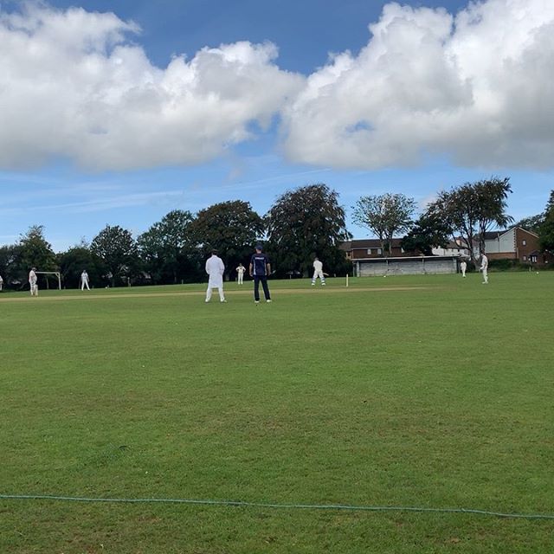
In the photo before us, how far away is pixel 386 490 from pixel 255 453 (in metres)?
1.17

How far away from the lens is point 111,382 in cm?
759

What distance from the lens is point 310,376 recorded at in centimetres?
766

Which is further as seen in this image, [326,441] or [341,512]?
[326,441]

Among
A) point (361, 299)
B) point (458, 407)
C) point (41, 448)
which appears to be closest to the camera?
point (41, 448)

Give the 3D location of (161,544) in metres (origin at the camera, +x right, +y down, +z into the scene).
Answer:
(-0.64, 1.48, 3.43)

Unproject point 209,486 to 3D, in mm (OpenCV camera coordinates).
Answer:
(-456, 1404, 4160)

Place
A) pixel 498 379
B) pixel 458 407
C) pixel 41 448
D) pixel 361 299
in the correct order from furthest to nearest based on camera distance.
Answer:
pixel 361 299
pixel 498 379
pixel 458 407
pixel 41 448

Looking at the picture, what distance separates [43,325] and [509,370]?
11584 millimetres

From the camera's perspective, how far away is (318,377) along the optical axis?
754 cm

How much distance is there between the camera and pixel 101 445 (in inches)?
199

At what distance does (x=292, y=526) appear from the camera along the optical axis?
3.57 m

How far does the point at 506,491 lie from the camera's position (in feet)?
13.0

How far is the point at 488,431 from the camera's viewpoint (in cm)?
521

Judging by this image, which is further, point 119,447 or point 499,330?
point 499,330

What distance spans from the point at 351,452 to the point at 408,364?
3.68 metres

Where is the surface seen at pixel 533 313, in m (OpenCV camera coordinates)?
(6.33, 0.91, 15.29)

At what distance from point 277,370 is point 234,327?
550 centimetres

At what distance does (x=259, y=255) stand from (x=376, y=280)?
32.4m

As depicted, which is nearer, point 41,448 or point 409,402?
point 41,448

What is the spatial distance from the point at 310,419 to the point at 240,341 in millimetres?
5382

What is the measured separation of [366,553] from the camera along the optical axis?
3264mm

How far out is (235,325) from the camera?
14062 mm
